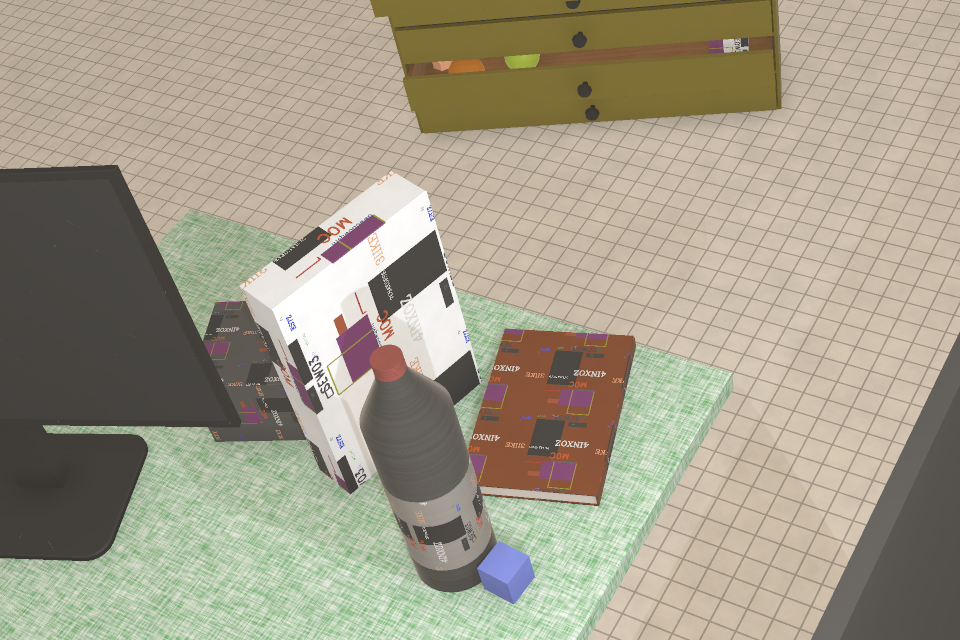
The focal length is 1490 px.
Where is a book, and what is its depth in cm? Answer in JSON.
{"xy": [551, 415], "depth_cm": 161.3}
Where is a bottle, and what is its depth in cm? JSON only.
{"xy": [426, 473], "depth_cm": 136.3}
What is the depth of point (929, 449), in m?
1.253
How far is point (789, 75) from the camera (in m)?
2.946
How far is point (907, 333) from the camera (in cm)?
244.7
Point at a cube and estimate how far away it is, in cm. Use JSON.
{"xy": [506, 572], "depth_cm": 146.3}
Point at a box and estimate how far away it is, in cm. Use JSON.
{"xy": [359, 310], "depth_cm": 148.8}
